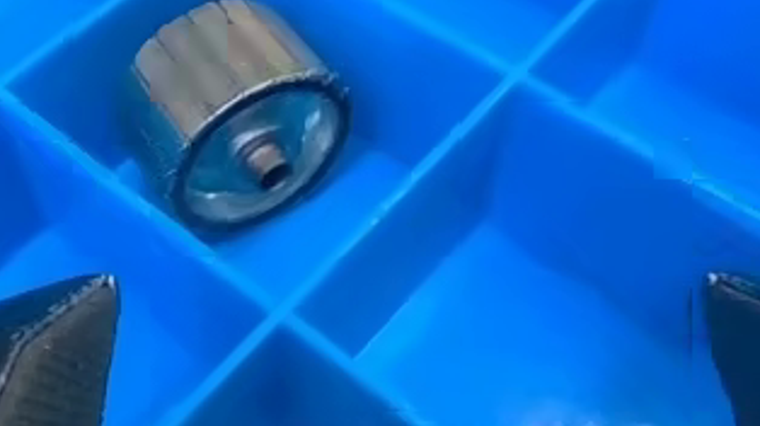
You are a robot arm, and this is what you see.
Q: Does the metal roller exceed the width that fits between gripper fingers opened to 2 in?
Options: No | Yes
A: No
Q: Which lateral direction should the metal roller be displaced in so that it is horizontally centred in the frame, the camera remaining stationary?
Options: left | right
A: right
